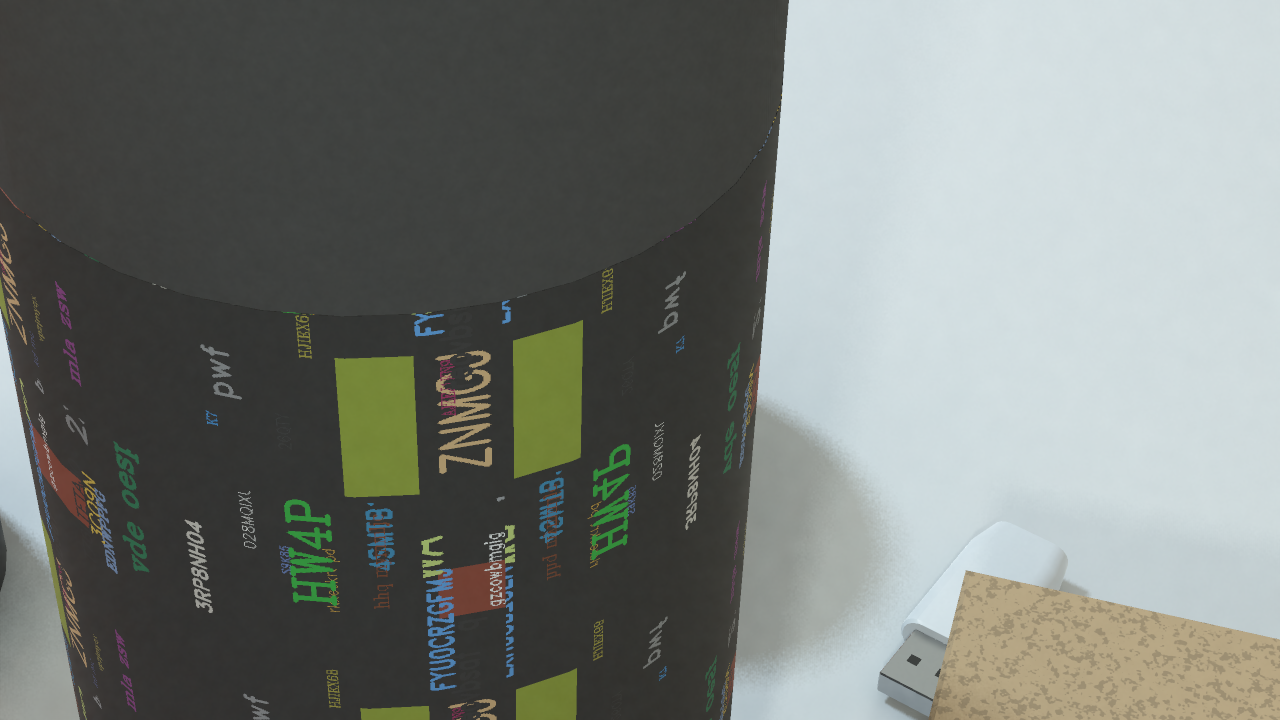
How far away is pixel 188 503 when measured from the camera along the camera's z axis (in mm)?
251

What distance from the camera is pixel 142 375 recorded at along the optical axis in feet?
0.79

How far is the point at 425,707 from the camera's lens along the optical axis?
26.8 centimetres

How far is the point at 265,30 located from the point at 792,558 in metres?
0.23

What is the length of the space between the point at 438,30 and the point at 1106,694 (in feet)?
0.52

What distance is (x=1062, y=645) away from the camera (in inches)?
13.10

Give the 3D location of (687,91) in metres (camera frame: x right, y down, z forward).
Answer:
(0.005, -0.025, 0.230)

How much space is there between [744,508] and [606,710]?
0.03 m

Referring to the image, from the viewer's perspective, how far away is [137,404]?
245 mm

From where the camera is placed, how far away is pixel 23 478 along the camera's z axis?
1.413 feet

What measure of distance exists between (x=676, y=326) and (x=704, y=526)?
3.6cm

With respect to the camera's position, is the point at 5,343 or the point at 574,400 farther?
the point at 5,343

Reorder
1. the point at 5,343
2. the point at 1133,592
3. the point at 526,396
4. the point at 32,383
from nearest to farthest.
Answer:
the point at 526,396, the point at 32,383, the point at 1133,592, the point at 5,343

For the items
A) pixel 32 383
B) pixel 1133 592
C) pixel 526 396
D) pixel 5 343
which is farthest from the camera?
pixel 5 343

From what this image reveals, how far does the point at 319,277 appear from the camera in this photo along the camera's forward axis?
226 millimetres

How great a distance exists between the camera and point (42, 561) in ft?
1.36

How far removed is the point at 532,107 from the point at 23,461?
242mm

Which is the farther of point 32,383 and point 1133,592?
point 1133,592

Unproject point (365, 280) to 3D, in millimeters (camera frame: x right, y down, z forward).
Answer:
(-26, -7, 227)

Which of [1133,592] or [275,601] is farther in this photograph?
[1133,592]

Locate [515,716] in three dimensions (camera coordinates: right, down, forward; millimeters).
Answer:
(-14, 40, 273)

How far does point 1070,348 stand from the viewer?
465 mm

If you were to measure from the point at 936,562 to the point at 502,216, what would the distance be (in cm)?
21.3
